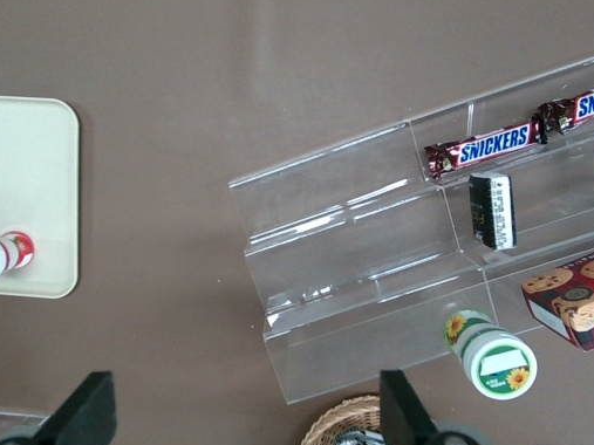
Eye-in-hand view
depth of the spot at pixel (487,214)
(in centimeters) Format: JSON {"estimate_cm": 46.9}
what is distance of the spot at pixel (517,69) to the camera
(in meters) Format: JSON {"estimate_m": 0.565}
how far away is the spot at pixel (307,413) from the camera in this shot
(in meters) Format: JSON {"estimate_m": 0.639}
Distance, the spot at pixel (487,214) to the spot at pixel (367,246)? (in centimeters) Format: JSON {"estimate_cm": 16.6}
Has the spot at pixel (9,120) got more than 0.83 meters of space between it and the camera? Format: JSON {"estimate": false}
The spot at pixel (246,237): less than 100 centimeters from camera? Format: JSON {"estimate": true}
